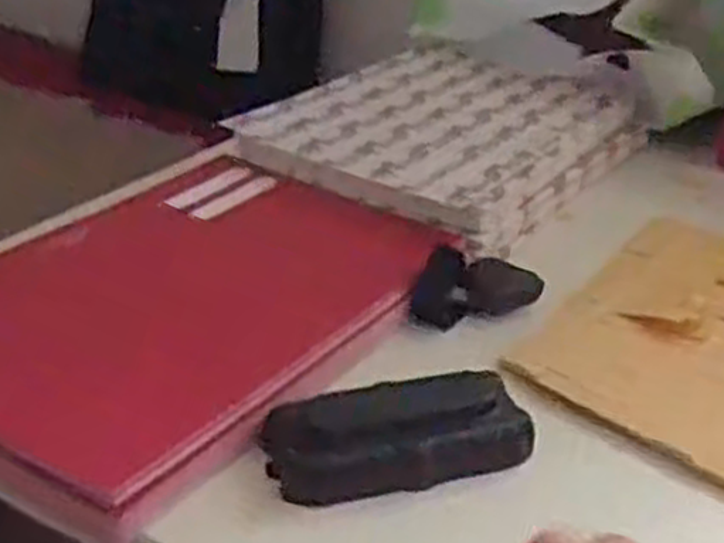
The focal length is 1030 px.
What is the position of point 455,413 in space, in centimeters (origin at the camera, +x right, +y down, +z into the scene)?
(4.0, 6.0, 44.0)

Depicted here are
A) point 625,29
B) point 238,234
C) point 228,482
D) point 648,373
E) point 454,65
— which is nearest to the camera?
point 228,482

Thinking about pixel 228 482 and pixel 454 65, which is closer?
pixel 228 482

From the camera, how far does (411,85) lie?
729 millimetres

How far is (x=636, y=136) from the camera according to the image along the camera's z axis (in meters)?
0.74

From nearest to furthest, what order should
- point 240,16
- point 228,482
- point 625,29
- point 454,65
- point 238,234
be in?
point 228,482
point 238,234
point 625,29
point 454,65
point 240,16

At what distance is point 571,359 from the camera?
49.2cm

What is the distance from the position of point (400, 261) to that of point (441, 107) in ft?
0.52

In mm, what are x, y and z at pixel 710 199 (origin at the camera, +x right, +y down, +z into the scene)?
(230, -48, 664)

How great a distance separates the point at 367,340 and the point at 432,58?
0.34 meters

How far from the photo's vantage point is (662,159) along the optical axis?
28.62 inches

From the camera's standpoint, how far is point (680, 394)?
0.47m

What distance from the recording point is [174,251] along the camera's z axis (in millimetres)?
569

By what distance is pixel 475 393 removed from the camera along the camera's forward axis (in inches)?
17.47

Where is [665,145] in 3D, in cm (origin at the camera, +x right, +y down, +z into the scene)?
(22.7, -9.4, 75.4)

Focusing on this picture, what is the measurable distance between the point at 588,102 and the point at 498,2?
0.11 m

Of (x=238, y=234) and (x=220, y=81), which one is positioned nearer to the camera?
(x=238, y=234)

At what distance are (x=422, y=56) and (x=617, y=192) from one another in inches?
8.14

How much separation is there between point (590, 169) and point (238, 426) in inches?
13.29

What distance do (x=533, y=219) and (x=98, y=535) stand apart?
340 mm

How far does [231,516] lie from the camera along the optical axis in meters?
0.41

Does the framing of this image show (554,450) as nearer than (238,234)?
Yes

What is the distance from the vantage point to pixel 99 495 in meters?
0.39
